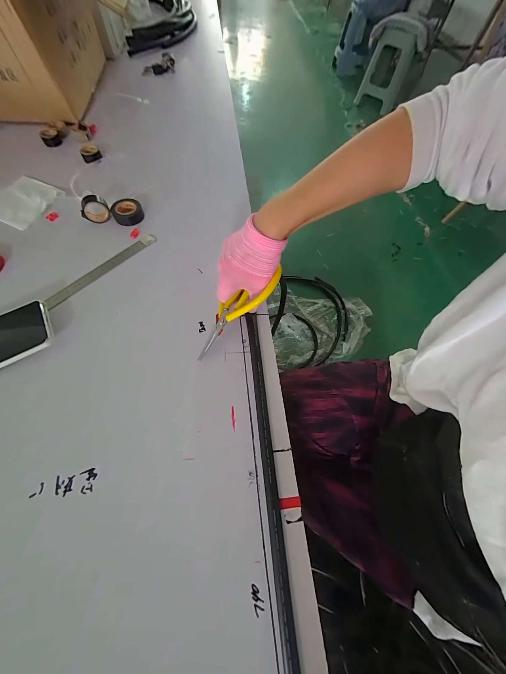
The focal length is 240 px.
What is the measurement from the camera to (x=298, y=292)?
1243mm

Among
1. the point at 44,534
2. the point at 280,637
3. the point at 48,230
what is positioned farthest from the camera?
the point at 48,230

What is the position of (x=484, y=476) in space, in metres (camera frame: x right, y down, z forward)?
(0.205, 0.124, 0.212)

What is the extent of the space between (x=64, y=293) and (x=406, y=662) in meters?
1.092

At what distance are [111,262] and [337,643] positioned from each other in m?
0.982

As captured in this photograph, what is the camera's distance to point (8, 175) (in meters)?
0.520

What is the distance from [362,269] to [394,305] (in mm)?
308

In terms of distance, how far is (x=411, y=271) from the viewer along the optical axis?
142.1 centimetres

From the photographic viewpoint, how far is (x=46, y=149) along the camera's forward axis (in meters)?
0.530

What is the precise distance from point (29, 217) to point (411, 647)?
1.275 meters

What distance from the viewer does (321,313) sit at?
1.188 metres

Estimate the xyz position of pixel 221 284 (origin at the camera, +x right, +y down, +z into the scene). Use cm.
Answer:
(-4.1, -6.9, 31.4)

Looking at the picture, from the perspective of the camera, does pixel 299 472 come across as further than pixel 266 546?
Yes

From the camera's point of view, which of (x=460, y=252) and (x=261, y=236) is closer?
(x=261, y=236)

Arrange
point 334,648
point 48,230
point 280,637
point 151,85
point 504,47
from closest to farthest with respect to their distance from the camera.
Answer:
point 280,637, point 48,230, point 334,648, point 151,85, point 504,47

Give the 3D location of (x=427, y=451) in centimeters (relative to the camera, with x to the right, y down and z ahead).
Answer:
(20.4, 13.4, 27.9)

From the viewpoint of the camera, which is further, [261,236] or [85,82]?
[85,82]

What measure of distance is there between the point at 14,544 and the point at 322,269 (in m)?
1.526

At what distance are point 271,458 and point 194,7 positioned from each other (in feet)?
5.573

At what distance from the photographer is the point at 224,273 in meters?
0.304

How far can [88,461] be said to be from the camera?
0.272 metres

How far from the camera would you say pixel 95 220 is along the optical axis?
428 millimetres

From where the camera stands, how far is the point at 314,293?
1.246 m
